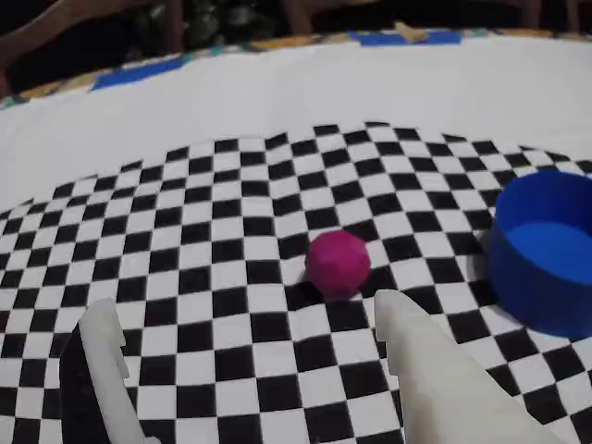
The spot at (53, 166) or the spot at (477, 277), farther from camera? the spot at (53, 166)
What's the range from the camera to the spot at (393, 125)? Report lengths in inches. roughly 15.9 in
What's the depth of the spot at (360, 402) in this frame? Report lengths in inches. roughly 8.5 in
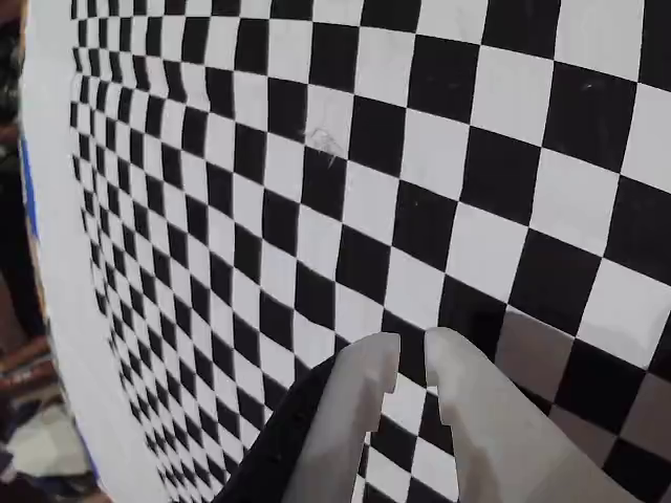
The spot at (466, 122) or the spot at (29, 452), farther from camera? the spot at (29, 452)
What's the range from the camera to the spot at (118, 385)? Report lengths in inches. roughly 16.3 in
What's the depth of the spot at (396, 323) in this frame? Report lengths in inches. roughly 6.6 in
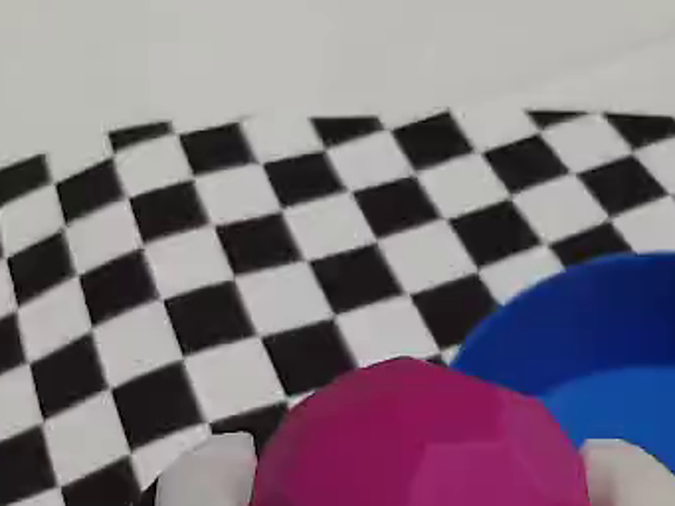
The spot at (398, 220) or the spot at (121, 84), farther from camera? the spot at (121, 84)
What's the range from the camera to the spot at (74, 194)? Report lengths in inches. roughly 12.2 in
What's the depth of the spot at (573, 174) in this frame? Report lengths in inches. roughly 11.9 in
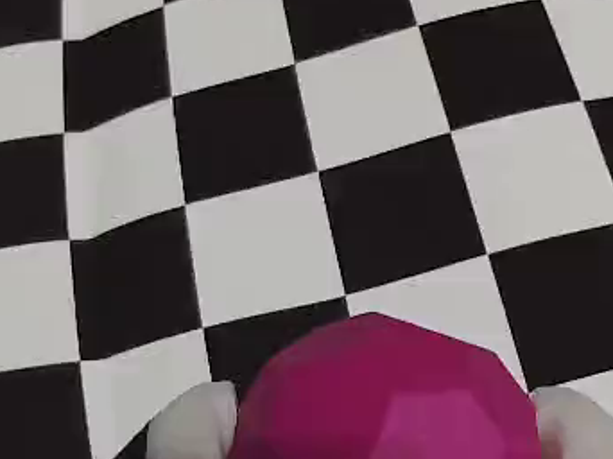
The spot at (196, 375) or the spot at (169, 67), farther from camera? the spot at (169, 67)
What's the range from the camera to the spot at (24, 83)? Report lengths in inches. roughly 6.4 in
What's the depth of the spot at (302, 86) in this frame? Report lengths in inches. roughly 5.9 in
